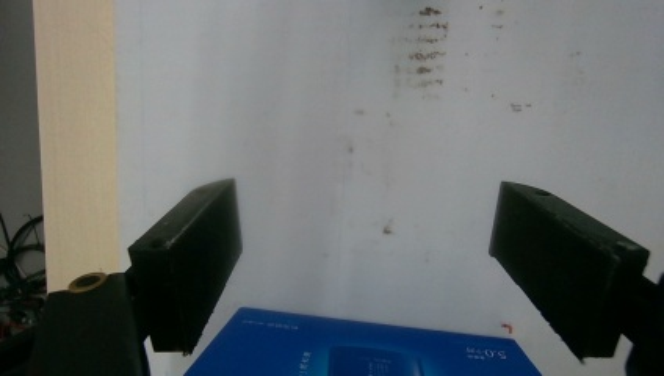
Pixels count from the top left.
How far away from the viewer does the spot at pixel <469, 309> sit? Answer in centimetres. Answer in JSON. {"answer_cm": 29.5}
Please tell me the depth of the spot at pixel <320, 50> as seen from the camera. Answer in centimetres. Answer in JSON. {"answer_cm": 27.9}
What's the depth to the spot at pixel <464, 342>? Answer in centimetres. Answer in JSON. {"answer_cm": 28.3}
How far away does the spot at pixel <476, 256> sit from the point where this was shot? Answer in centimetres. Answer in JSON. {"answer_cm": 28.9}
Is the spot at pixel <470, 232> at less than 10 centimetres from the camera? Answer in JSON. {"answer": false}
what depth is the spot at pixel <458, 133> at
Answer in centimetres. Answer in JSON. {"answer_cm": 27.8}
What is the distance between the spot at pixel <320, 50> and the spot at pixel <469, 309>, measured point to point? Answer in centimetres. Answer in JSON. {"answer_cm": 25.4}
